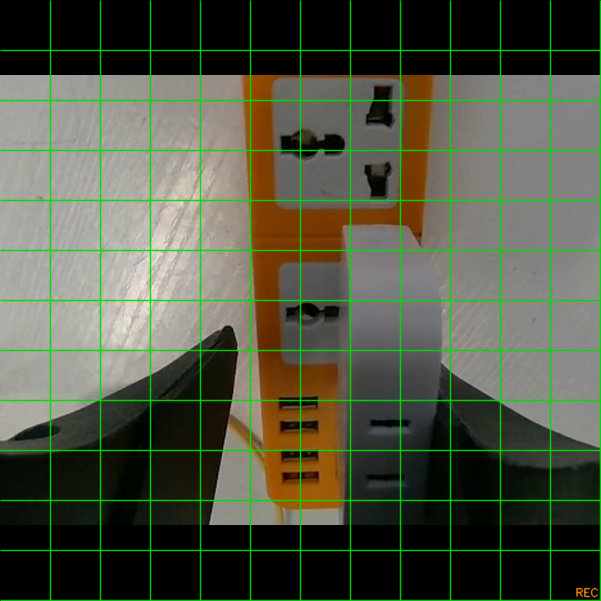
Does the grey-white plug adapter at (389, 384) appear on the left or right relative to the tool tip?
Right
